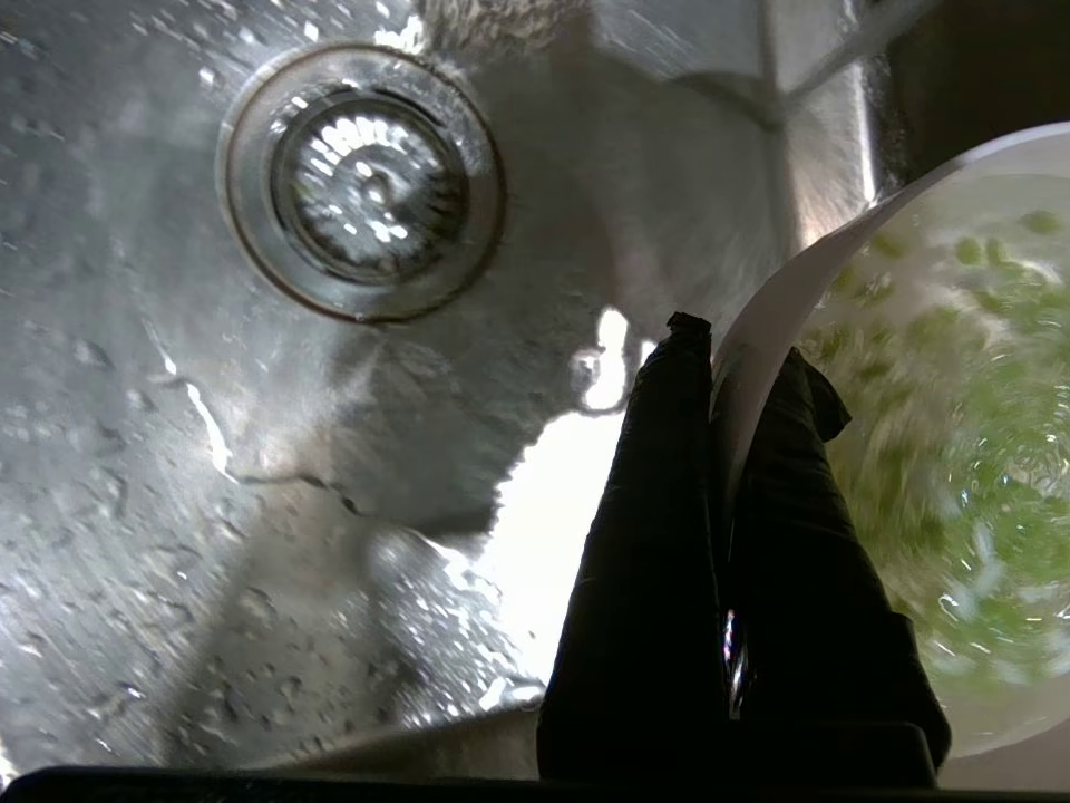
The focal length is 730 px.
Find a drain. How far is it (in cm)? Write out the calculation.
Pixel: (360, 174)
Opposite edges: (331, 49), (393, 319)
Size in the image = √((393 − 331)² + (319 − 49)²) = 277 px
Real size ≈ 11.6 cm
Distance = focal length × real size ÷ size in the image = 730 × 11.6 ÷ 277 = 30.6 cm
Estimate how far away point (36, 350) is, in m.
0.313
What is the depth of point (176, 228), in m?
0.311
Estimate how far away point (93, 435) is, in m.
0.327
